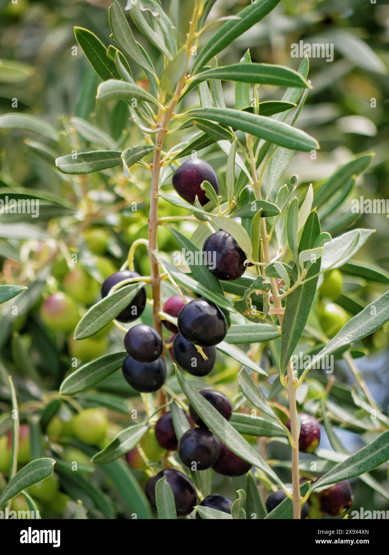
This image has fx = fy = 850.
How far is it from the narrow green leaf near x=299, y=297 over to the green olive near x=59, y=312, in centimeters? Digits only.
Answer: 17.5
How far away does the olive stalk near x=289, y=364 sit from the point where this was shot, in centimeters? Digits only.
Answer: 31.6
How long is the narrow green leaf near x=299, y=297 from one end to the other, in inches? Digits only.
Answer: 2.3
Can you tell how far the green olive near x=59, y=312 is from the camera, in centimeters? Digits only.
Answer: 44.5
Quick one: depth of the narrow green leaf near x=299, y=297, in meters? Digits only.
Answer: 0.308
